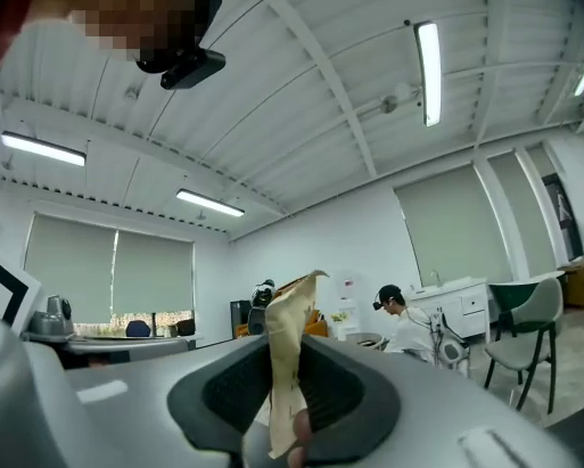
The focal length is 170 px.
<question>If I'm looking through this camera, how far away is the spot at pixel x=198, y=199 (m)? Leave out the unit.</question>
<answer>2.14</answer>
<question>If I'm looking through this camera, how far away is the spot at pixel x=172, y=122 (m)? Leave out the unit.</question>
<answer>1.38</answer>
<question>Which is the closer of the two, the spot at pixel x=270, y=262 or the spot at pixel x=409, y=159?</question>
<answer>spot at pixel x=409, y=159</answer>
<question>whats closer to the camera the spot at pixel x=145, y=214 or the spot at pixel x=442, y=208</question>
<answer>spot at pixel x=442, y=208</answer>
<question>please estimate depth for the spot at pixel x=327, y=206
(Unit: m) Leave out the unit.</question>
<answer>3.11</answer>
